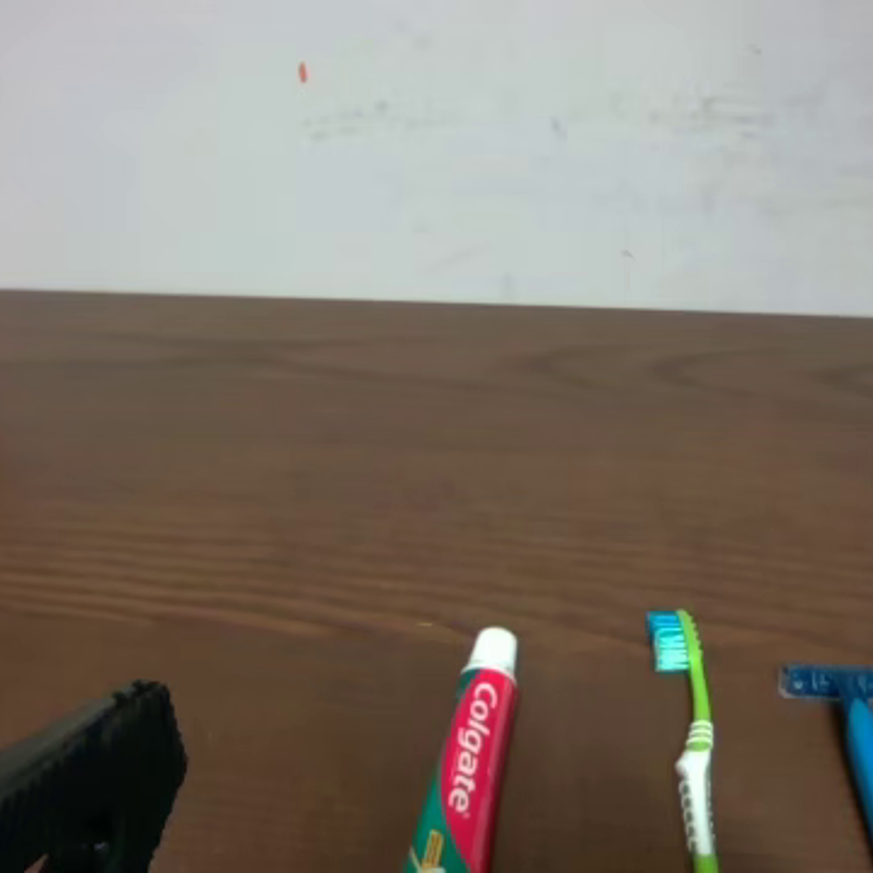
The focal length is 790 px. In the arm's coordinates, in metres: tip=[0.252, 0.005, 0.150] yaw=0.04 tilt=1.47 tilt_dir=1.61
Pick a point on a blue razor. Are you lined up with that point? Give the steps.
Blue razor: pixel (854, 687)
Going straight down, the gripper lands: below the image
Error right in the image ~ 0.123 m
Error up in the image ~ 0.134 m
Image right, in the arm's axes = (cos(yaw), sin(yaw)) = (cos(0.04), sin(0.04)) = (0.999, 0.040)
Image up, in the arm's axes = (-sin(yaw), cos(yaw)) = (-0.040, 0.999)
Move = error right * image right + error up * image up = 0.123 * (0.999, 0.040) + 0.134 * (-0.040, 0.999) = (0.118, 0.139) m
Target = tip + move = (0.252, 0.005) + (0.118, 0.139) = (0.370, 0.144) m
Length of the move = sqrt(0.118**2 + 0.139**2) = 0.182 m
Lined up (within 0.02 m)? 0.182 >= 0.02, so no
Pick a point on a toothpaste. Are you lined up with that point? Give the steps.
Toothpaste: pixel (461, 813)
Going straight down, the gripper lands: below the image
Error right in the image ~ -0.017 m
Error up in the image ~ 0.079 m
Image right, in the arm's axes = (cos(yaw), sin(yaw)) = (cos(0.04), sin(0.04)) = (0.999, 0.040)
Image up, in the arm's axes = (-sin(yaw), cos(yaw)) = (-0.040, 0.999)
Move = error right * image right + error up * image up = -0.017 * (0.999, 0.040) + 0.079 * (-0.040, 0.999) = (-0.020, 0.078) m
Target = tip + move = (0.252, 0.005) + (-0.020, 0.078) = (0.232, 0.083) m
Length of the move = sqrt((-0.020)**2 + 0.078**2) = 0.081 m
Lined up (within 0.02 m)? 0.081 >= 0.02, so no
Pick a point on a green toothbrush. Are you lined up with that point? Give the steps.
Green toothbrush: pixel (670, 626)
Going straight down, the gripper lands: below the image
Error right in the image ~ 0.060 m
Error up in the image ~ 0.166 m
Image right, in the arm's axes = (cos(yaw), sin(yaw)) = (cos(0.04), sin(0.04)) = (0.999, 0.040)
Image up, in the arm's axes = (-sin(yaw), cos(yaw)) = (-0.040, 0.999)
Move = error right * image right + error up * image up = 0.060 * (0.999, 0.040) + 0.166 * (-0.040, 0.999) = (0.053, 0.168) m
Target = tip + move = (0.252, 0.005) + (0.053, 0.168) = (0.305, 0.173) m
Length of the move = sqrt(0.053**2 + 0.168**2) = 0.176 m
Lined up (within 0.02 m)? 0.176 >= 0.02, so no
